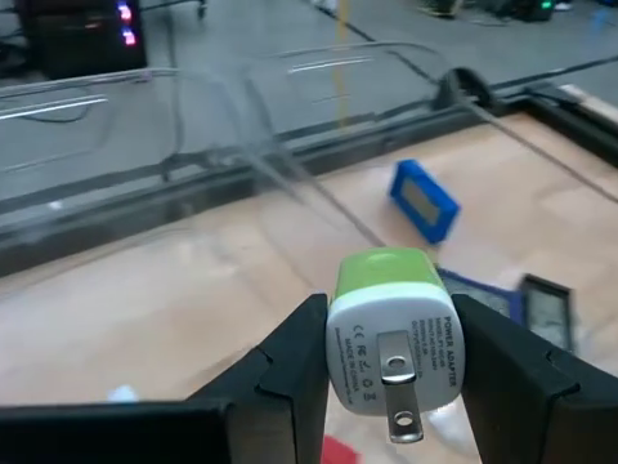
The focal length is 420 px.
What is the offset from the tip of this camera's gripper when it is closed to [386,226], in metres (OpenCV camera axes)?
(0.041, -0.025, 0.214)

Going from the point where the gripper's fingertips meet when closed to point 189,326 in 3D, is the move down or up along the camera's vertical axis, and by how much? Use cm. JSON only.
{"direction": "down", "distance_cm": 3.3}

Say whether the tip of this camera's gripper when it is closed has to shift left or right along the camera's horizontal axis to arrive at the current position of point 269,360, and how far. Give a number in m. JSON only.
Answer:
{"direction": "left", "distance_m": 0.027}

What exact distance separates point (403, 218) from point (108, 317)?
0.704ft

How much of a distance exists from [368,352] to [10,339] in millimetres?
219

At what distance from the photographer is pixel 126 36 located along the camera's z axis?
218.4cm

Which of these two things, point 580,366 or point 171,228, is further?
point 171,228

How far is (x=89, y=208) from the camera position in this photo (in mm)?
279

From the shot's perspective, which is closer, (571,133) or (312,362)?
(312,362)

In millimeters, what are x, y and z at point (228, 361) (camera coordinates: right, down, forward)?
(-43, 70, 230)

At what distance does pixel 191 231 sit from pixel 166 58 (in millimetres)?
2406

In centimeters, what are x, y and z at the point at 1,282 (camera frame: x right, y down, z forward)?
(-17.2, 2.9, 25.0)

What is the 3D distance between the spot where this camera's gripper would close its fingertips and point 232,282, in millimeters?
174

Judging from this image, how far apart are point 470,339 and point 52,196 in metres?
0.29

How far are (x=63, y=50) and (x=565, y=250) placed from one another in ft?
8.14

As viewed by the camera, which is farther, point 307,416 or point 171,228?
point 171,228

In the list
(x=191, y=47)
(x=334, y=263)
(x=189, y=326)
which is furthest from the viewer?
(x=191, y=47)

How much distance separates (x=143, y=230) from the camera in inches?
11.35

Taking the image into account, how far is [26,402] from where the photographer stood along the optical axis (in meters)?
0.20

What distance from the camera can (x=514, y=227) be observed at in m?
0.34

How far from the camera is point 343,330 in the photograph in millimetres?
84

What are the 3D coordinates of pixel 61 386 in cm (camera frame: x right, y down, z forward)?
(-12.0, 7.5, 21.2)

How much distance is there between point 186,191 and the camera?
0.973 ft

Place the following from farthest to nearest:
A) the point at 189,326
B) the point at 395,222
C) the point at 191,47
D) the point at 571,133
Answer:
1. the point at 191,47
2. the point at 571,133
3. the point at 395,222
4. the point at 189,326

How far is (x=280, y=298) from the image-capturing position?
0.26 m

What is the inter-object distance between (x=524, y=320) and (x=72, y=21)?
8.061ft

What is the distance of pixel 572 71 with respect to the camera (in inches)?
122.44
